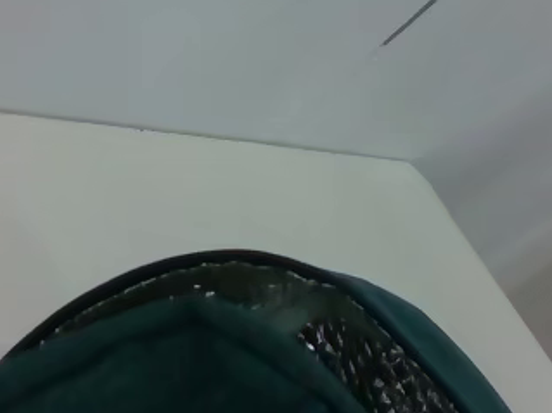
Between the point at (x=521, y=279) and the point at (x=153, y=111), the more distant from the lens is the point at (x=521, y=279).
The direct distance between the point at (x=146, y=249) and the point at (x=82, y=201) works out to 4.2 cm.
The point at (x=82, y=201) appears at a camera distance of 52.3 cm.
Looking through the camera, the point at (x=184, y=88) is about 58.7 cm away.
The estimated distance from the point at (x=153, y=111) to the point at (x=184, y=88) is 2.2 cm.
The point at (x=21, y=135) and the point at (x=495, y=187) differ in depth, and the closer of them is the point at (x=21, y=135).
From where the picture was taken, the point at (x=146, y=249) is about 53.9 cm away.
